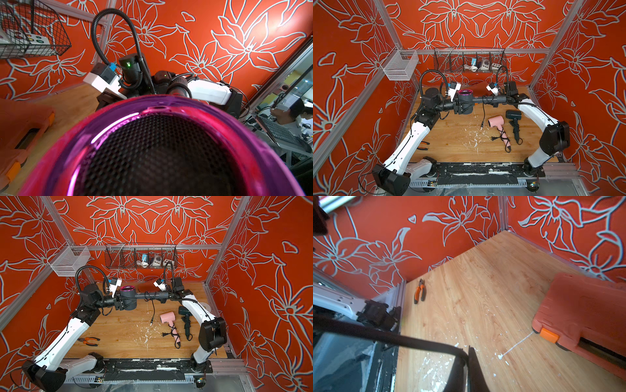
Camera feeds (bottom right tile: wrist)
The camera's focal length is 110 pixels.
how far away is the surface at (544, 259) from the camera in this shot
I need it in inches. 19.6in
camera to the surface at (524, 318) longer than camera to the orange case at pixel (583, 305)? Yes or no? Yes
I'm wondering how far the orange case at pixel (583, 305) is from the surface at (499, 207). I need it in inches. 24.2in
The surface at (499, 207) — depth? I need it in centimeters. 63.1cm
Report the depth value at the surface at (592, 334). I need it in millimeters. 225mm
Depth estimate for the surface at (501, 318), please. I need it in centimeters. 38.7cm
